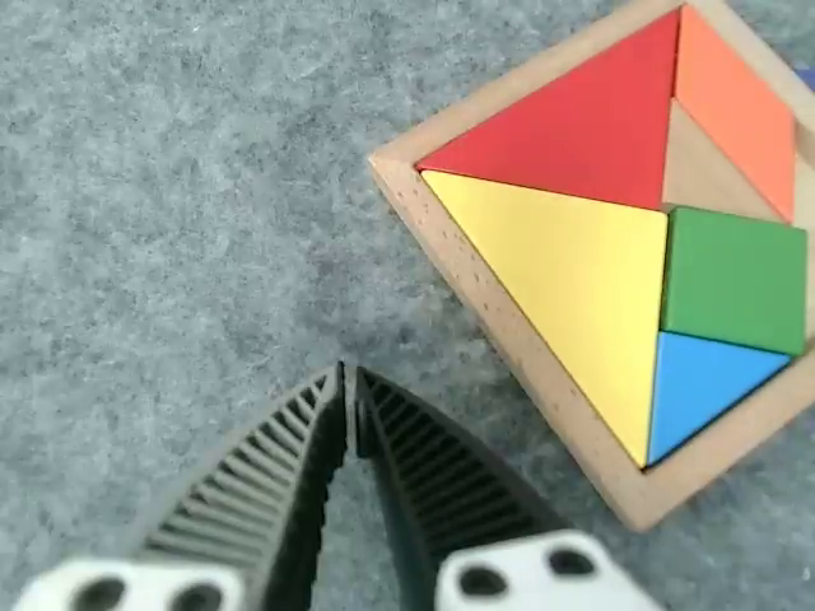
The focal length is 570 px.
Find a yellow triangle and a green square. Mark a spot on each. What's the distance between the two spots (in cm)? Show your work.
Yellow triangle: at (578, 261), depth ≈ 15.4 cm
Green square: at (736, 267), depth ≈ 15.2 cm
Offset in the image plane ≈ 4.1 cm
Depth offset = 15.4 − 15.2 = 0.2 cm
Total distance = √(offset in the image plane² + depth offset²) = √(4.1² + 0.2²) = 4.1 cm
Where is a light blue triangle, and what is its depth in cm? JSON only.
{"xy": [703, 376], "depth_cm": 14.6}
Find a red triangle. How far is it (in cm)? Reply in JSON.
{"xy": [587, 136], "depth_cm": 16.5}
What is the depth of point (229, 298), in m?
0.162
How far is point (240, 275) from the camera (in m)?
0.164
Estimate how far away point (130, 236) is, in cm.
16.7
